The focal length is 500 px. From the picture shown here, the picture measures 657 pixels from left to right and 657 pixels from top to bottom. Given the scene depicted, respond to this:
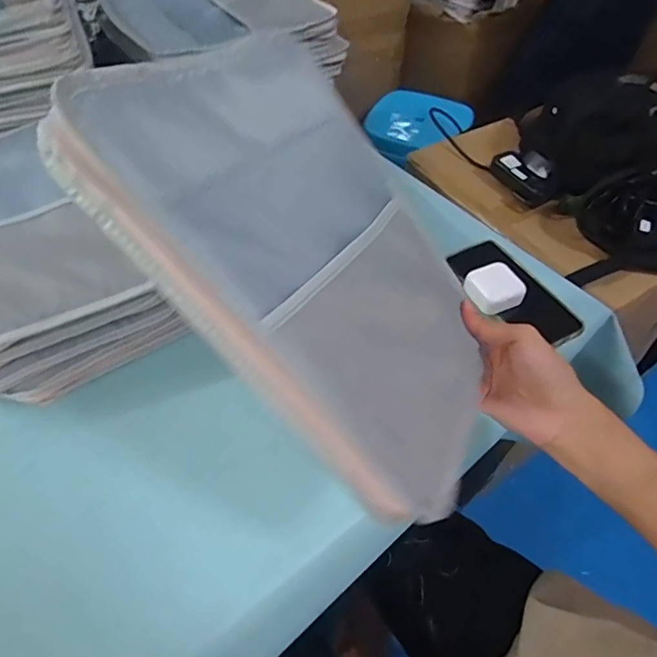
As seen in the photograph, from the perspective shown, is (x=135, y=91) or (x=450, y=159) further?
(x=450, y=159)

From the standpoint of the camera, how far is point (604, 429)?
387mm

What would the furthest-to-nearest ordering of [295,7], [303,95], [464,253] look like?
[295,7] > [464,253] > [303,95]

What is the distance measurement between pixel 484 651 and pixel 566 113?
2.438ft

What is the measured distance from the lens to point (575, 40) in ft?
4.380

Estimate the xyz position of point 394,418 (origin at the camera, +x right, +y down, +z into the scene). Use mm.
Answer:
(42, 57, 320)

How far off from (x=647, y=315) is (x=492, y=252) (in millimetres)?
347

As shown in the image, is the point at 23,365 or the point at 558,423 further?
the point at 23,365

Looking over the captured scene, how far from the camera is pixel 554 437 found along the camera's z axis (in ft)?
1.303

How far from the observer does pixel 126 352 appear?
1.662 ft

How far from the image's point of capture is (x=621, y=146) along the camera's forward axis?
702 millimetres

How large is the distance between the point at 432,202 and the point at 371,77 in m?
0.986

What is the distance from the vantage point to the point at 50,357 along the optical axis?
1.588 ft

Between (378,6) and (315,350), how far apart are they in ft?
4.541

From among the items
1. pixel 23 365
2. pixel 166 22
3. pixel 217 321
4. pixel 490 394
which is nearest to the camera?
pixel 217 321

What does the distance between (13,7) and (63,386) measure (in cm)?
42.4

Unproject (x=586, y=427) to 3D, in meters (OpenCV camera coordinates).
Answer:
(0.199, 0.076, 0.386)

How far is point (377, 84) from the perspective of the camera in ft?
4.947

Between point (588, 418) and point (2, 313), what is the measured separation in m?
0.501

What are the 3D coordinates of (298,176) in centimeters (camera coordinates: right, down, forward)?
(-2.1, -10.5, 34.7)

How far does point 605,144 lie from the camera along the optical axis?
72.1cm

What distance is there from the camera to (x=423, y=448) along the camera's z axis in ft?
1.042

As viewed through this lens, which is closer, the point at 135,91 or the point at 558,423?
the point at 135,91
